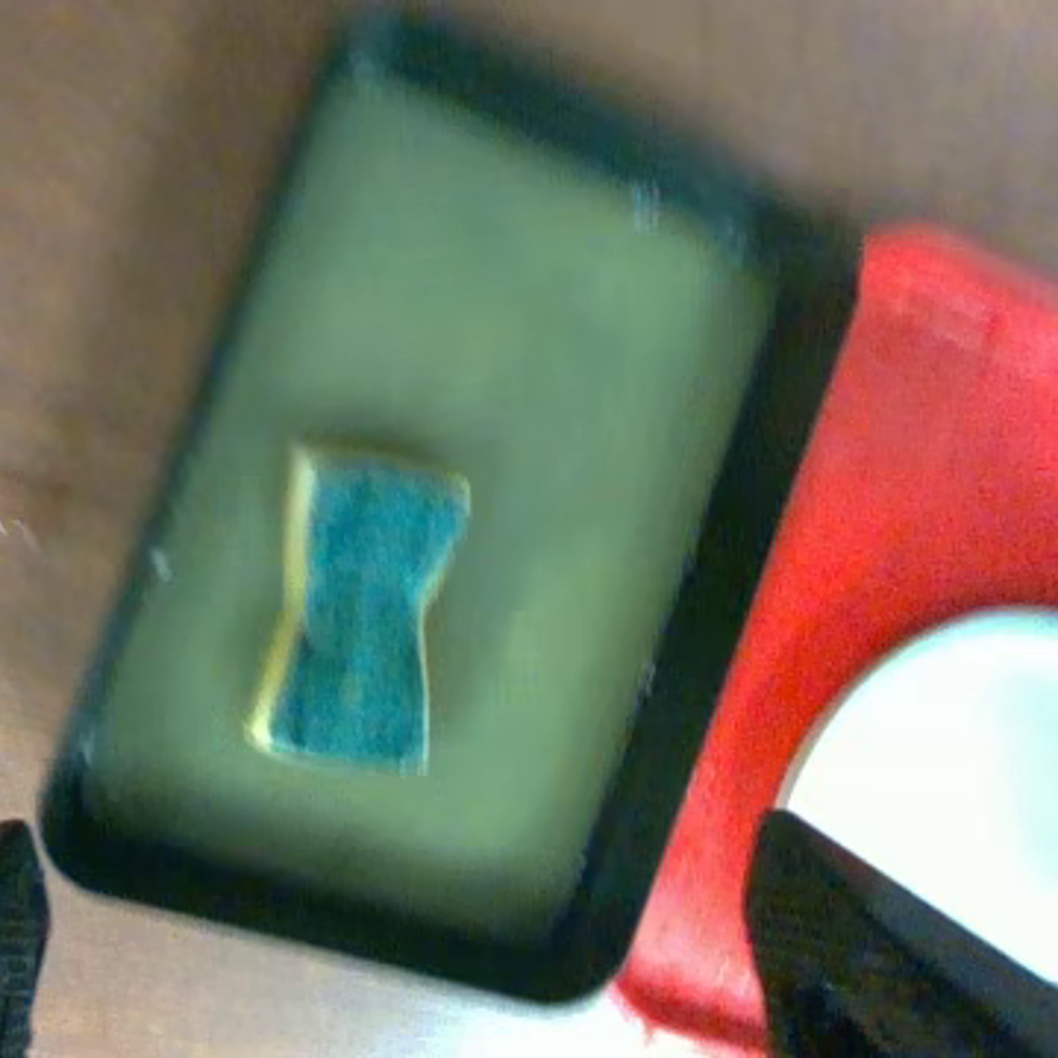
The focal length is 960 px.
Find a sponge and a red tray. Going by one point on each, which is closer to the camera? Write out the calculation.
Sponge: at (377, 509), depth ≈ 29.3 cm
Red tray: at (1035, 445), depth ≈ 37.0 cm
Compare the depths: 29.3 < 37.0
Closer to the camera: sponge
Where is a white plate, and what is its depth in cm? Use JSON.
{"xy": [997, 777], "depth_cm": 37.0}
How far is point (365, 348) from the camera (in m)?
0.314
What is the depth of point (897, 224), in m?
0.360
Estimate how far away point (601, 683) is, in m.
0.335
